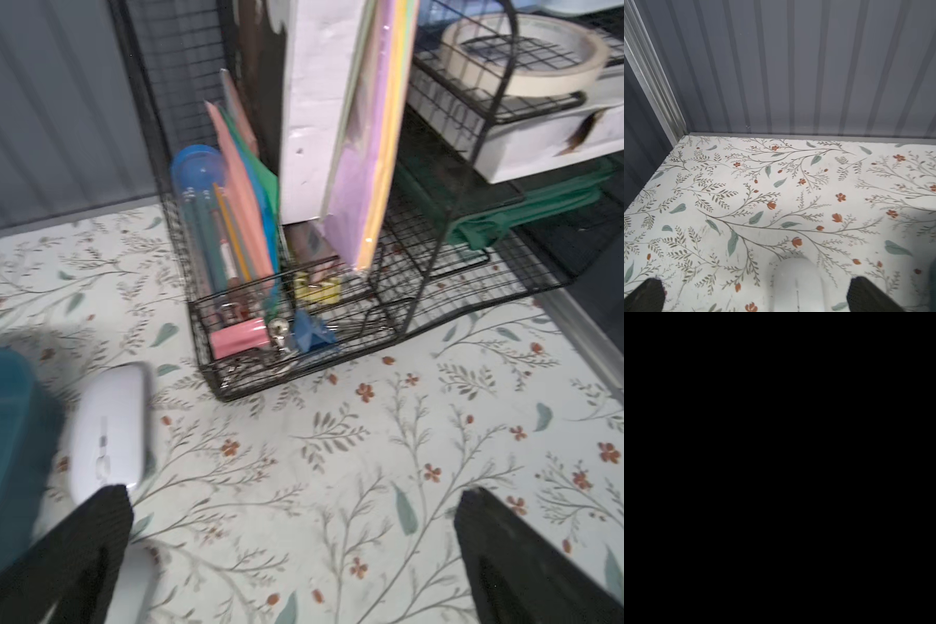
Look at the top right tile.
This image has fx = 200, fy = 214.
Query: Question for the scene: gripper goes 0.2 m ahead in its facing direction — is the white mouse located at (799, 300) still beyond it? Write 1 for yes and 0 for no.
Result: 0
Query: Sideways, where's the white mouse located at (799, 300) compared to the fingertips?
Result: Right 5.1 cm.
